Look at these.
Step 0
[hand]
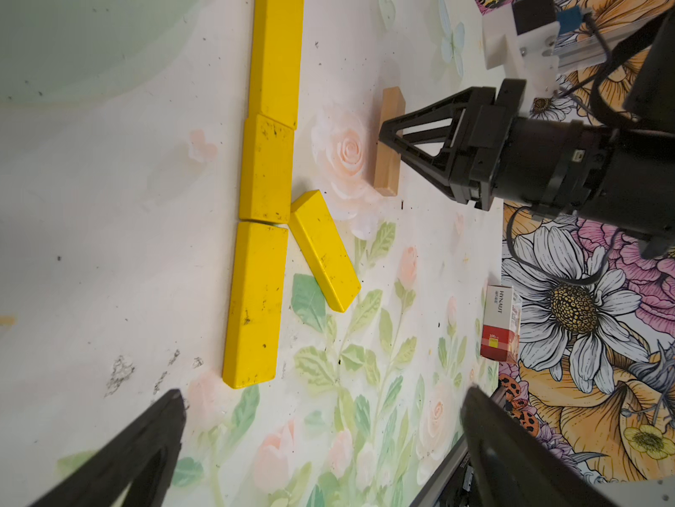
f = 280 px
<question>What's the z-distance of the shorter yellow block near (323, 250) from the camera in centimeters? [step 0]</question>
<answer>20.6</answer>
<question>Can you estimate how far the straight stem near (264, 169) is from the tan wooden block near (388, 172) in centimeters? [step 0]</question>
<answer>13.4</answer>
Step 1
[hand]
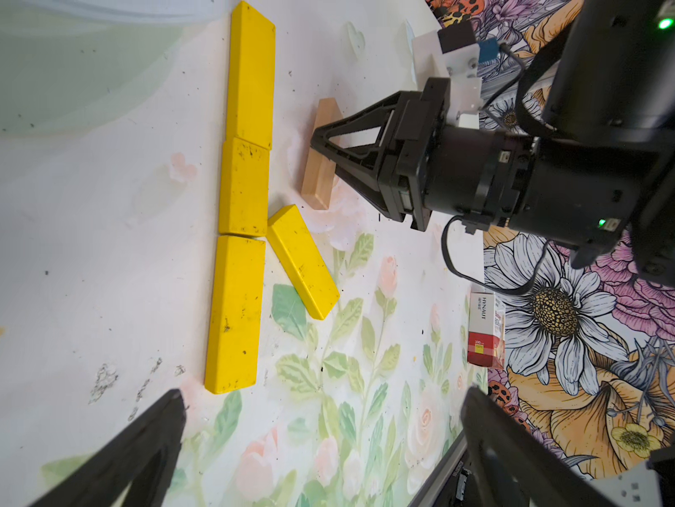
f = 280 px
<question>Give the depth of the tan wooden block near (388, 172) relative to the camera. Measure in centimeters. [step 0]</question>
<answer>26.3</answer>
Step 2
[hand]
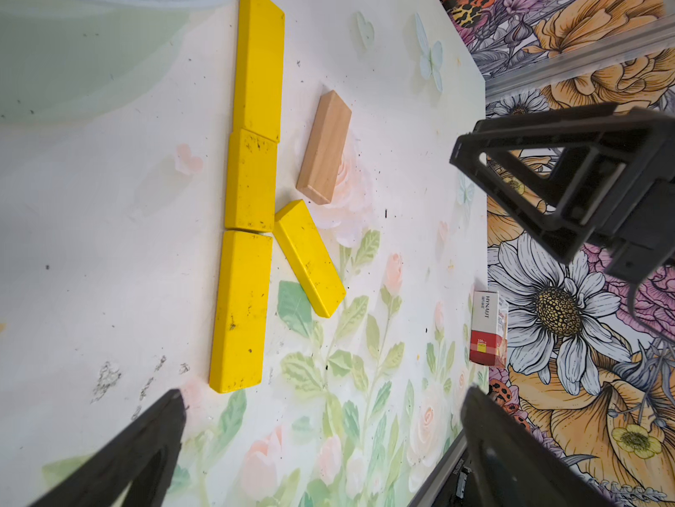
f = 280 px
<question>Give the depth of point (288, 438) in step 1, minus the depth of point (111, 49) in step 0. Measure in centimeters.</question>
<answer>10.3</answer>
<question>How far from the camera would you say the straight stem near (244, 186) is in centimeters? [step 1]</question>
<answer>18.1</answer>
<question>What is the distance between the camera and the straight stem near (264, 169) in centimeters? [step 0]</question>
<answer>16.7</answer>
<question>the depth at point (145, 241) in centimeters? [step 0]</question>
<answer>13.2</answer>
